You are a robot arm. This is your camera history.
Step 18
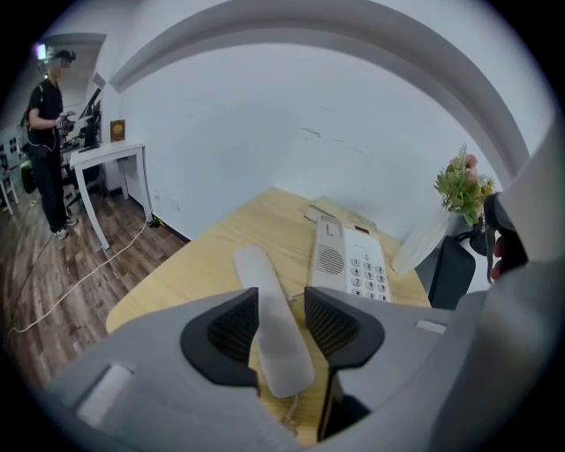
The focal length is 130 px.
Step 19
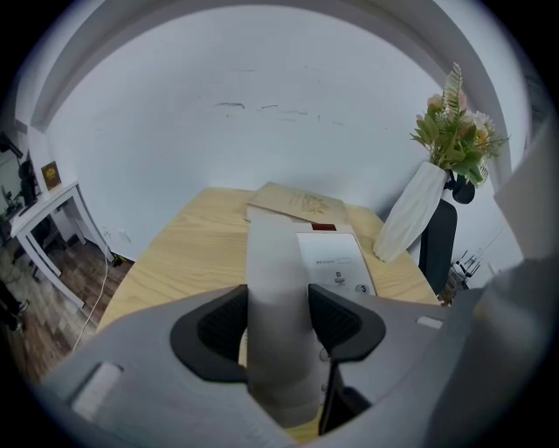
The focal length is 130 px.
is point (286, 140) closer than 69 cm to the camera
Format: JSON {"estimate": true}
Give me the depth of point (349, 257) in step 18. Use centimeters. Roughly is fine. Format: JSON {"estimate_cm": 23}
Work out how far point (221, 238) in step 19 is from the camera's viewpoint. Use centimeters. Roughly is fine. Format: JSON {"estimate_cm": 25}
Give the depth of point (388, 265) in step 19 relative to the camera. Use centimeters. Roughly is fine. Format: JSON {"estimate_cm": 24}
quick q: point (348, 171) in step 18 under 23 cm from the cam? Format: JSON {"estimate": false}
